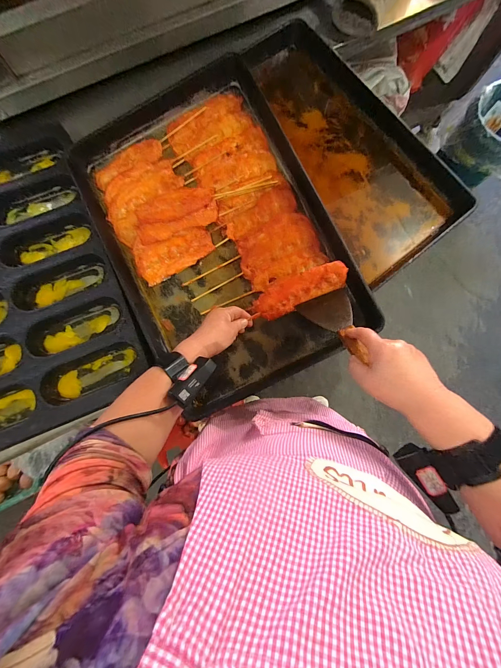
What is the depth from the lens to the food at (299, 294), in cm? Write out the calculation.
Edges: (251, 313), (347, 267)
Physical span across the view ≈ 19.2 cm
Span in pixels = √((347 − 251)² + (313 − 267)²) = 106 px
Focal length ≈ 280 px
Distance = focal length × physical span / span in pixels = 280 × 19.2 / 106 = 50.7 cm
